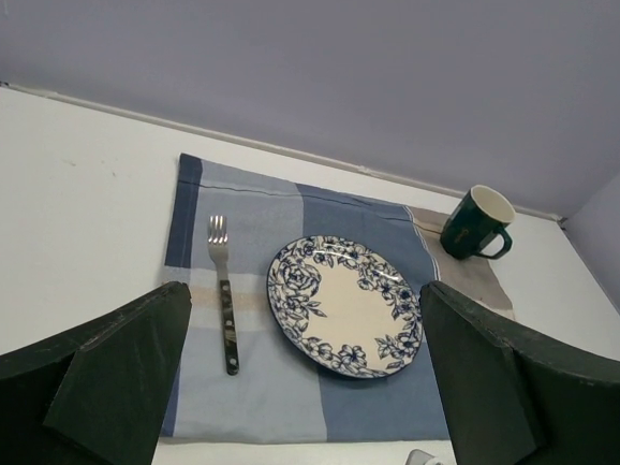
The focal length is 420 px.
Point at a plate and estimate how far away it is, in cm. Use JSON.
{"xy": [345, 307], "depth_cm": 54.6}
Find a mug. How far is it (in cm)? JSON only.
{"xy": [482, 218], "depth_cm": 64.9}
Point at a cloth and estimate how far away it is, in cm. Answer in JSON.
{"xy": [283, 398], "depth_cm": 43.6}
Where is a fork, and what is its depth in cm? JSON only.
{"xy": [217, 240], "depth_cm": 54.3}
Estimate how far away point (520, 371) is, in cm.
7.7
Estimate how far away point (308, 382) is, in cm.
45.8
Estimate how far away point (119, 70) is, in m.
0.631
